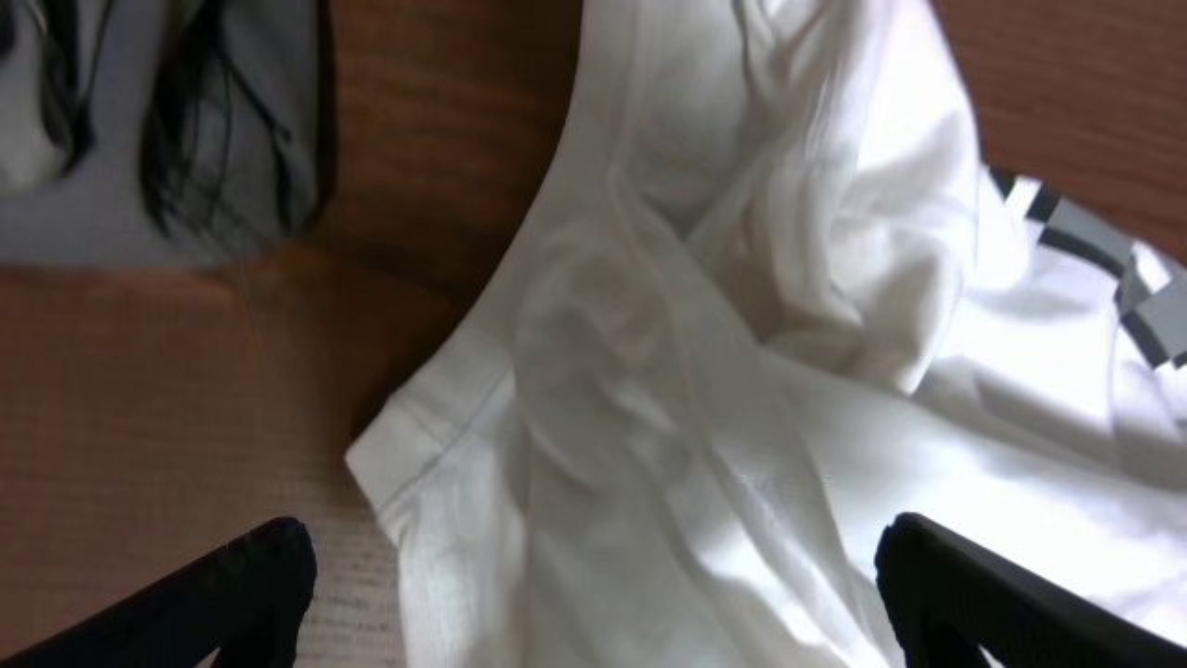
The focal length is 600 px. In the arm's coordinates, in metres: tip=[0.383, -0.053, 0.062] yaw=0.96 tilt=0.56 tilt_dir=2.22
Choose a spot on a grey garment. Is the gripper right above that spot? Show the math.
Grey garment: pixel (188, 186)
Going straight down, the gripper lands at: (547, 479)
Error right in the image ≈ -0.083 m
Error up in the image ≈ 0.068 m
Image right, in the arm's axes = (cos(yaw), sin(yaw)) = (cos(0.96), sin(0.96)) = (0.574, 0.819)
Image up, in the arm's axes = (-sin(yaw), cos(yaw)) = (-0.819, 0.574)
Move = error right * image right + error up * image up = -0.083 * (0.574, 0.819) + 0.068 * (-0.819, 0.574) = (-0.103, -0.029) m
Goal = tip + move = (0.383, -0.053) + (-0.103, -0.029) = (0.280, -0.082) m
Distance to move = sqrt((-0.103)^2 + (-0.029)^2) = 0.107 m
Lined up (within 0.02 m)? 0.107 >= 0.02, so no
